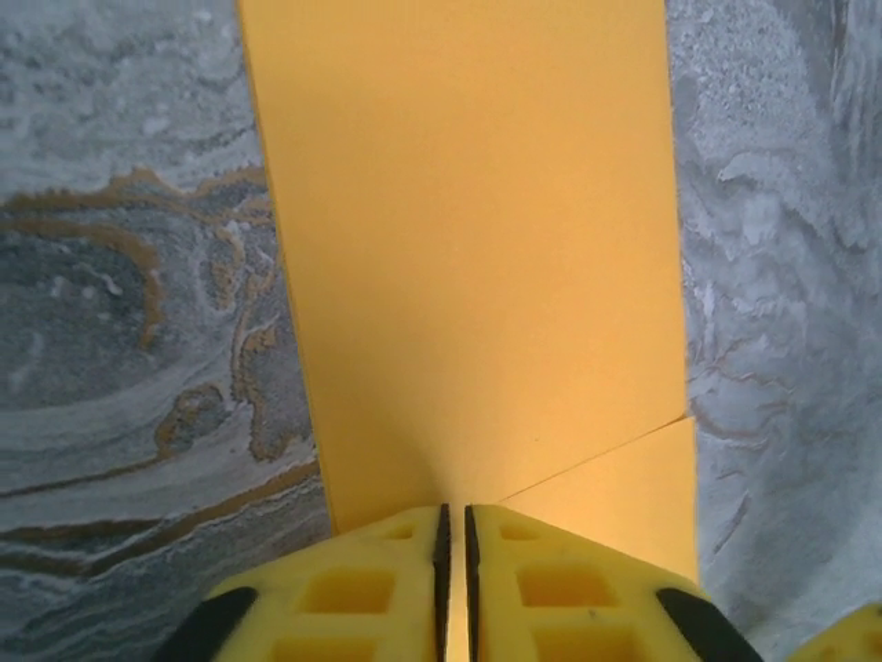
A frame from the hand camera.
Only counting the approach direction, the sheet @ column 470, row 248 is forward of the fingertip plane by 2 cm.
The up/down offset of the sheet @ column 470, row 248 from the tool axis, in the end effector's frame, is 4 cm up.
